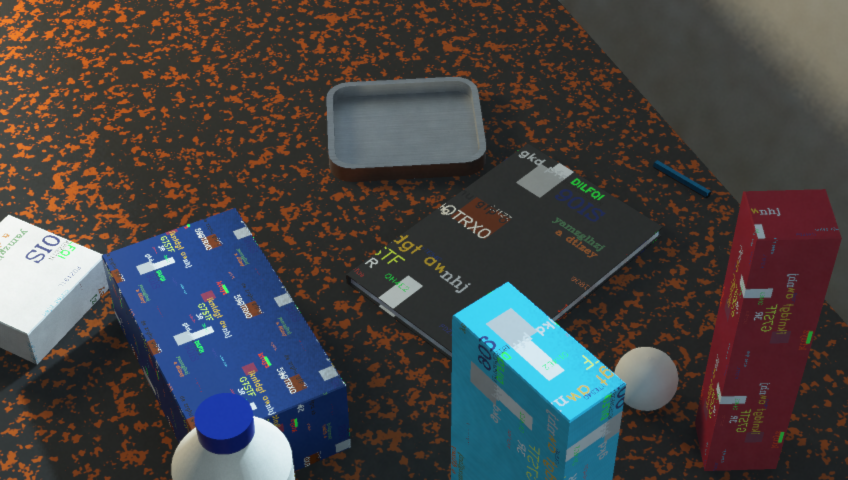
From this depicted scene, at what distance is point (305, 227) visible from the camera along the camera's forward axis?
3.340 feet

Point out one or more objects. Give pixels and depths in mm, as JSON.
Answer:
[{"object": "tray", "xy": [405, 129], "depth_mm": 1087}]

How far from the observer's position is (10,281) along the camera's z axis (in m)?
0.942

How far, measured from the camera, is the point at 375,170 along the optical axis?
1.044m

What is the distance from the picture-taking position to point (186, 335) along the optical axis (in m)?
0.866

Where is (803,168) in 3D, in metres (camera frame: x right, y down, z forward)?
(0.365, -0.069, 1.374)

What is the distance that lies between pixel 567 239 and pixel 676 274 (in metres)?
0.078

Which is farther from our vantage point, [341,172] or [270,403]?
[341,172]

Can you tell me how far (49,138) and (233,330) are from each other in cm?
30.6

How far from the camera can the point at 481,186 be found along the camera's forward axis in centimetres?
103.3

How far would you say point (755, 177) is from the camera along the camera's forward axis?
4.794ft

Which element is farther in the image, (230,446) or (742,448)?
(742,448)

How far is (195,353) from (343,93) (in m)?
0.321

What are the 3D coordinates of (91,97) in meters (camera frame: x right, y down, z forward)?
(-0.261, -0.112, 1.121)

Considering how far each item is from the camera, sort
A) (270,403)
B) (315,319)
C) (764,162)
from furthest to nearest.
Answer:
(764,162) > (315,319) > (270,403)

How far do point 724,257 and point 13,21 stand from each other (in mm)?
616

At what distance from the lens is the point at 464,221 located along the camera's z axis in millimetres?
1008

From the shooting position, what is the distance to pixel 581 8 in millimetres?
1710
